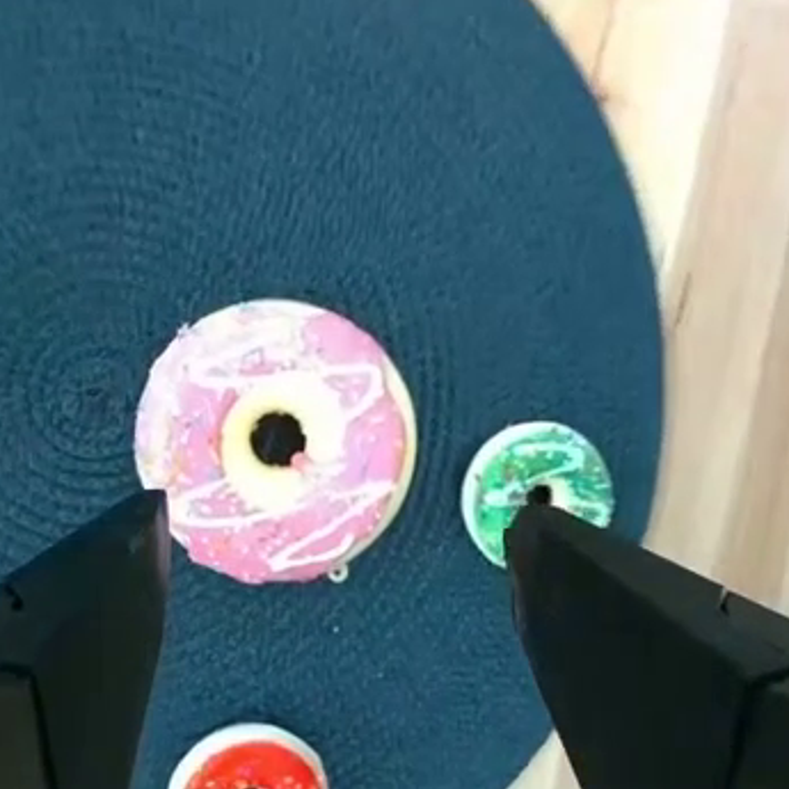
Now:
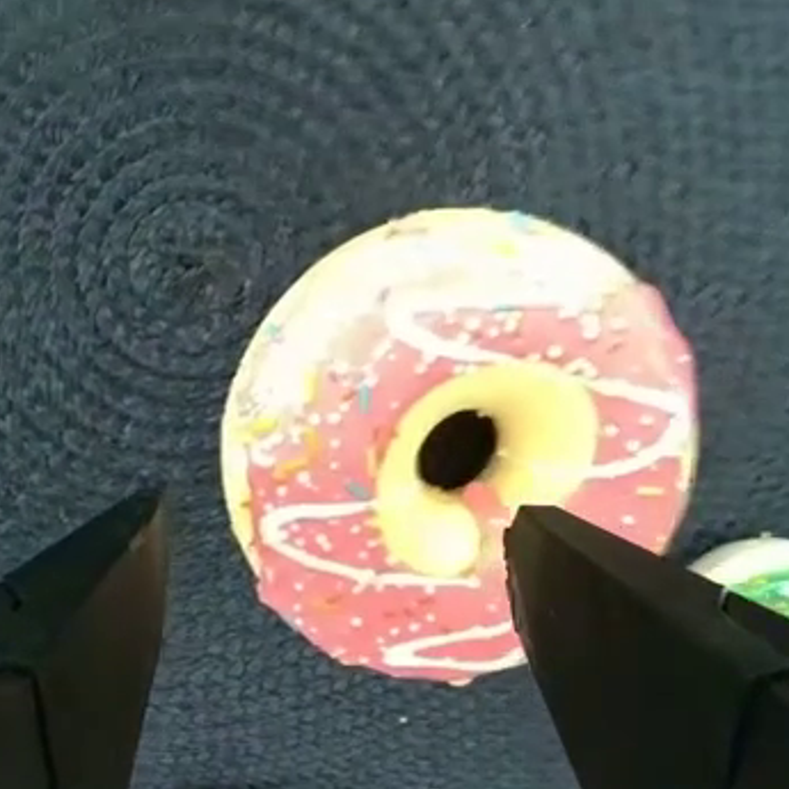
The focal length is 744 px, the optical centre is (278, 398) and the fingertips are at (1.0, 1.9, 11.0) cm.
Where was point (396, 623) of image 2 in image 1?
[268, 543]
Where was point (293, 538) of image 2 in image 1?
[189, 513]
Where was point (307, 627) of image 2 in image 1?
[222, 565]
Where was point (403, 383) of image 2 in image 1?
[214, 408]
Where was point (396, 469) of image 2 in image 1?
[232, 456]
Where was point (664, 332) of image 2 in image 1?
[344, 332]
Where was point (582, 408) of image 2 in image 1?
[319, 387]
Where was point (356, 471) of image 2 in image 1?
[208, 464]
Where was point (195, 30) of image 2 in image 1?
[55, 273]
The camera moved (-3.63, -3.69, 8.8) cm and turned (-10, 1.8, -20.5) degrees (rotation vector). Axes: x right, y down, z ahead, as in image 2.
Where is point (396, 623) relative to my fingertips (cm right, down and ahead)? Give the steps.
In image 1: (268, 543)
Lens distortion: small
With the camera's turn undone = (268, 543) rotated by (10, -1.8, 20.5) degrees = (219, 398)
Disparity in y = 398 - 623 = -225 px
Pixels from centre = 398 - 398 = 0 px
Depth = (focal length × move down - pixels from centre × move ahead) / disparity = (744 × (-3.69) - 0 × 8.8) / (-225) = (-2745.36 - 0) / (-225) = -2745.36 / (-225) = 12.2 cm
Right of the camera = (x - centre x) × depth / focal length = (396 - 278) × 12.2 / 744 = 1.9 cm
Down from the camera = (y - centre y) × depth / focal length = (623 - 398) × 12.2 / 744 = 3.7 cm
From the fingertips = (right, down, depth) - fingertips = (1.9, 3.7, 12.2) - (1.0, 1.9, 11.0) = (0.9, 1.8, 1.2) cm
Between the fingers? no
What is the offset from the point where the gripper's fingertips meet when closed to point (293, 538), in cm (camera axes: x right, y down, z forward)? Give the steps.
In image 1: (189, 513)
Lens distortion: small
With the camera's turn undone = (189, 513) rotated by (10, -1.8, 20.5) degrees = (155, 343)
Disparity in y = 343 - 538 = -195 px
Pixels from centre = 343 - 398 = -55 px
Depth = (focal length × move down - pixels from centre × move ahead) / disparity = (744 × (-3.69) - (-55) × 8.8) / (-195) = (-2745.36 - (-484)) / (-195) = -2261.36 / (-195) = 11.6 cm
Right of the camera = (x - centre x) × depth / focal length = (293 - 278) × 11.6 / 744 = 0.2 cm
Down from the camera = (y - centre y) × depth / focal length = (538 - 398) × 11.6 / 744 = 2.2 cm
From the fingertips = (right, down, depth) - fingertips = (0.2, 2.2, 11.6) - (1.0, 1.9, 11.0) = (-0.8, 0.3, 0.6) cm
Between the fingers? maybe
